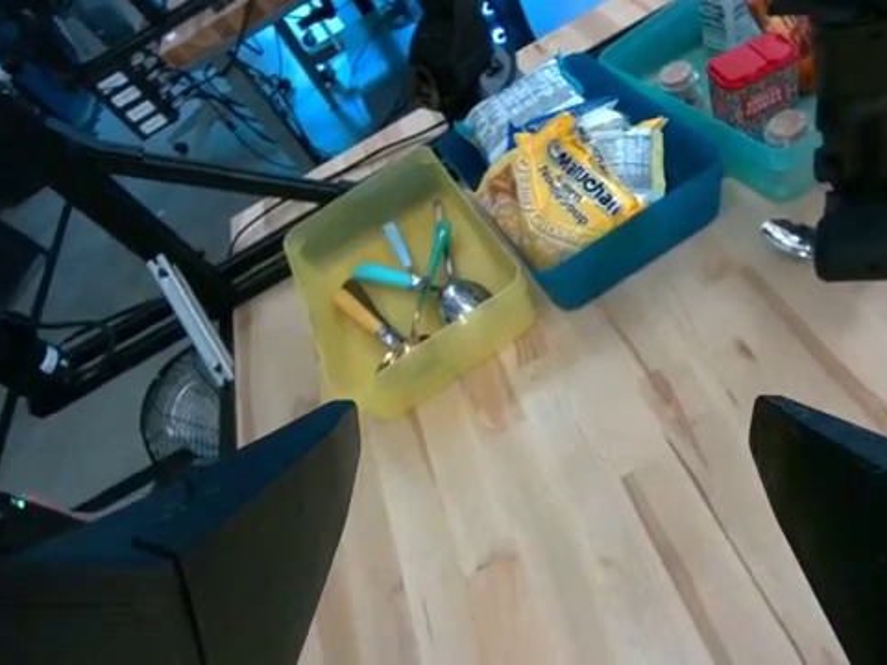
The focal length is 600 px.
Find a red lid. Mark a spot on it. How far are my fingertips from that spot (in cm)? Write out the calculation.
Where the fingertips would meet: pixel (570, 430), depth ≈ 10.9 cm
Red lid: pixel (747, 63), depth ≈ 50.3 cm
Ahead = object depth − fingertip depth = 50.3 − 10.9 = 39.4 cm
Right of the fingertips ≈ 18.7 cm
Down from the fingertips ≈ -24.1 cm
Straight-line distance = √(ahead² + right² + down²) = √(39.4² + 18.7² + (-24.1)²) = 49.8 cm
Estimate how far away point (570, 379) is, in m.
0.492
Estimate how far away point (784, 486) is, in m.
0.106
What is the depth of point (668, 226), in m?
0.501
